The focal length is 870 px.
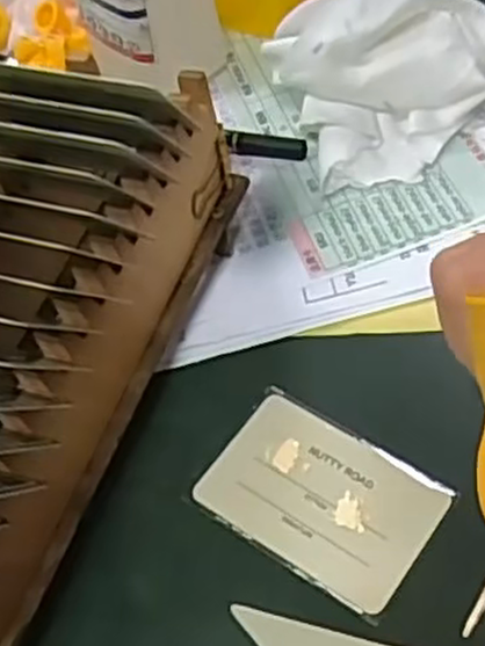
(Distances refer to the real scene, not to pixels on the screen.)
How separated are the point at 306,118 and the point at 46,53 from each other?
15.4 cm

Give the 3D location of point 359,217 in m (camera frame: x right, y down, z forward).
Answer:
(0.054, -0.048, 0.394)

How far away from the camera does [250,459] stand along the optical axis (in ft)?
1.097

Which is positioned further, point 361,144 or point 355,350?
point 361,144

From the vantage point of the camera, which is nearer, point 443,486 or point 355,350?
point 443,486

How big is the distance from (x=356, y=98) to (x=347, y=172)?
3.5 centimetres

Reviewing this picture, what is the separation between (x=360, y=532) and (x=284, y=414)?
58 mm

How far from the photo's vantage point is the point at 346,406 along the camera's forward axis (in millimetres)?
342

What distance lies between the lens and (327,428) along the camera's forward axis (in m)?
0.337

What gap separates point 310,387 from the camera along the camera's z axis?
34.9cm

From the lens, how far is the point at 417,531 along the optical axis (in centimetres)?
30.4

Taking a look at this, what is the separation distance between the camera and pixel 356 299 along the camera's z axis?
368 mm

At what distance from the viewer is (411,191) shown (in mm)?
398

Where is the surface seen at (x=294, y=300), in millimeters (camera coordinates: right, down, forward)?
(23, -9, 373)

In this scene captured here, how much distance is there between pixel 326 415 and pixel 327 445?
0.014 meters

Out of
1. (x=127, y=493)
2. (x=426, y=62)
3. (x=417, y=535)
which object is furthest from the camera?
(x=426, y=62)

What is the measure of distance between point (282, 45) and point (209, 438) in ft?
0.620

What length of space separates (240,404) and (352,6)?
183mm

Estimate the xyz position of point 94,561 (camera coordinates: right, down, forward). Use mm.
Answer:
(-53, 88, 319)

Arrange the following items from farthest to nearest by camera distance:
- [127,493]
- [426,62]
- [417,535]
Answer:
[426,62]
[127,493]
[417,535]

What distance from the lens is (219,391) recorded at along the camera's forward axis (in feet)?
1.163

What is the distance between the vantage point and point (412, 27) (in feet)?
1.297

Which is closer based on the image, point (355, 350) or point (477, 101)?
point (355, 350)
